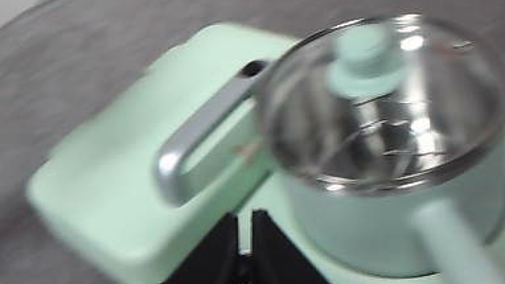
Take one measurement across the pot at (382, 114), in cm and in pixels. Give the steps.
Actual span ~ 17.1 cm
Opposite edges: (344, 263), (463, 29)
Apparent span = sqrt((463 - 344)**2 + (263 - 29)**2) = 263 px
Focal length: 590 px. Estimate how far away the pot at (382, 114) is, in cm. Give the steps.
Distance from the camera = focal length * actual span / apparent span = 590 * 17.1 / 263 = 38.4 cm
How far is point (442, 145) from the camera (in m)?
0.364
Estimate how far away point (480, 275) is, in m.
0.294
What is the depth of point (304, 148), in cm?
40.4
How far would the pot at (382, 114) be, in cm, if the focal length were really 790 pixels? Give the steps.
Distance from the camera = focal length * actual span / apparent span = 790 * 17.1 / 263 = 51.4 cm
